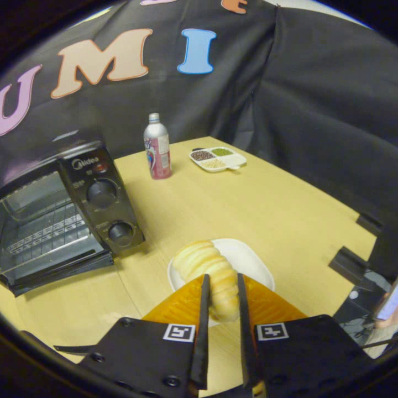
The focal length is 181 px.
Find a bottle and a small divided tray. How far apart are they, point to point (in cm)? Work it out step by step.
Bottle: pixel (157, 146), depth ≈ 40.3 cm
Small divided tray: pixel (218, 158), depth ≈ 54.6 cm
Difference in the image plane ≈ 14.6 cm
Depth difference = 54.6 - 40.3 = 14.3 cm
Straight-line distance = sqrt(difference in the image plane^2 + depth difference^2) = sqrt(14.6^2 + 14.3^2) = 20.4 cm
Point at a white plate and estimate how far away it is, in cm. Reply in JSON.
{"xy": [247, 260], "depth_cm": 27.2}
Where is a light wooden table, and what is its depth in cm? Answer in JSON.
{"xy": [253, 204], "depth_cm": 39.3}
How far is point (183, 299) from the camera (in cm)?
10.2
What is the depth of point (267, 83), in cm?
64.3
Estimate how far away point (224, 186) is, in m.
0.444
